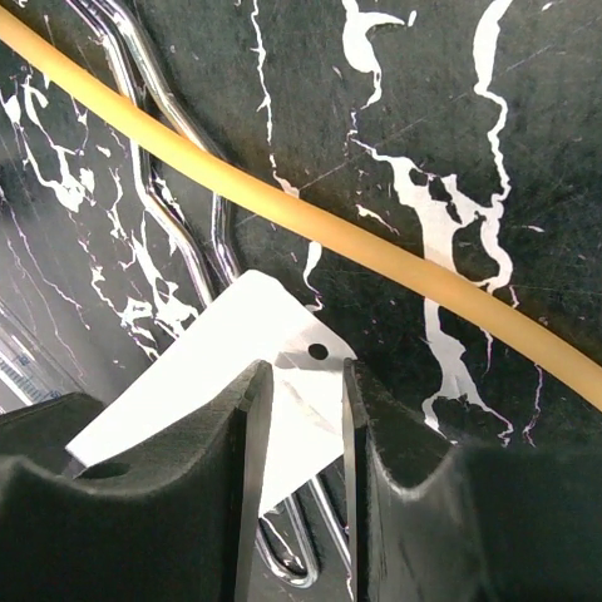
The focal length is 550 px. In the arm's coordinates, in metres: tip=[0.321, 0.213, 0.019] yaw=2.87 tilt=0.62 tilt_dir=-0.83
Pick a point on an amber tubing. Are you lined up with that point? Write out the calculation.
Amber tubing: pixel (294, 213)
Spot straight below the gripper: (311, 364)
Error right in the picture ≈ 0.000 m
Error up in the picture ≈ 0.047 m
Picture right, in the arm's axes = (cos(yaw), sin(yaw)) = (cos(2.87), sin(2.87)) = (-0.963, 0.268)
Picture up, in the arm's axes = (-sin(yaw), cos(yaw)) = (-0.268, -0.963)
Move = error right × picture right + error up × picture up = 0.000 × (-0.963, 0.268) + 0.047 × (-0.268, -0.963) = (-0.013, -0.045) m
Target = tip + move = (0.321, 0.213) + (-0.013, -0.045) = (0.308, 0.168) m
Length of the move = √((-0.013)² + (-0.045)²) = 0.047 m
Lined up (within 0.02 m)? 0.047 ≥ 0.02, so no
